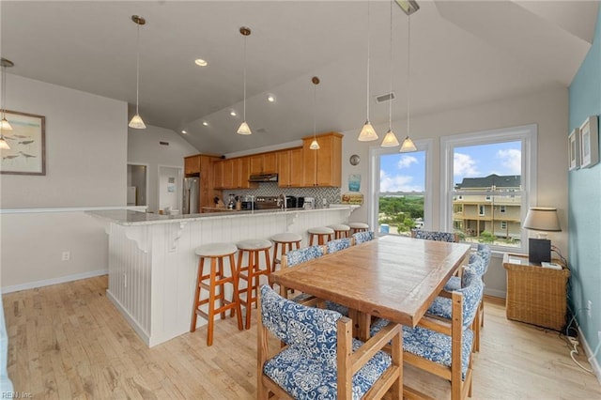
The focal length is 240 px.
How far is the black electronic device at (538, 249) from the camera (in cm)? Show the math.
Edge pixels: (539, 238), (539, 265)
Physical size ≈ 29.9 cm
Size in the image = 265 − 238 = 27 px
Distance = focal length × physical size ÷ size in the image = 240 × 29.9 ÷ 27 = 265.8 cm
